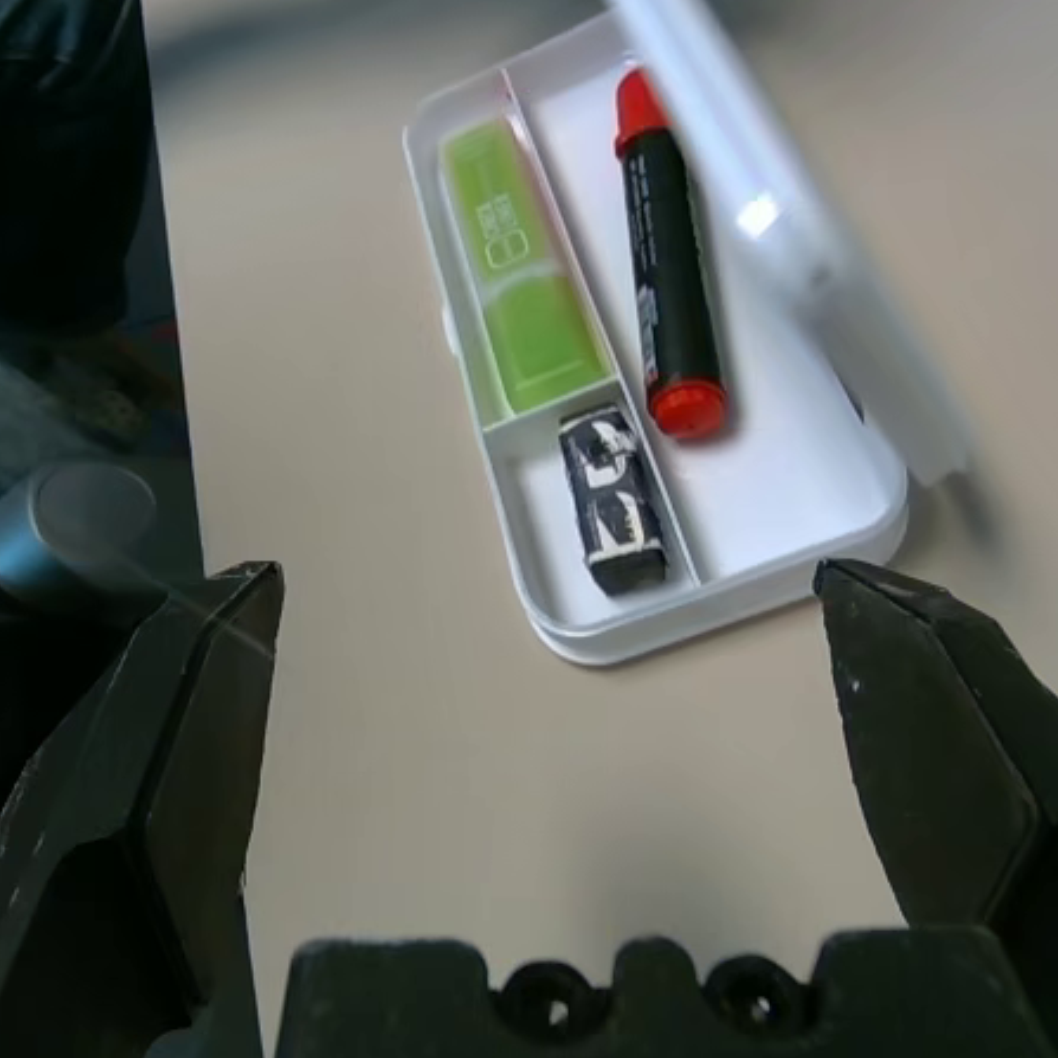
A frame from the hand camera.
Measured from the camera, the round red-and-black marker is 23.4 centimeters away.
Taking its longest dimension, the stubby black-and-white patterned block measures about 4.5 centimeters.
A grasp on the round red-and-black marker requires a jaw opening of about 1.7 centimeters.
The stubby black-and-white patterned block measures 1.8 centimeters across.
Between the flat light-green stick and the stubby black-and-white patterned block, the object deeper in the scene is the flat light-green stick.
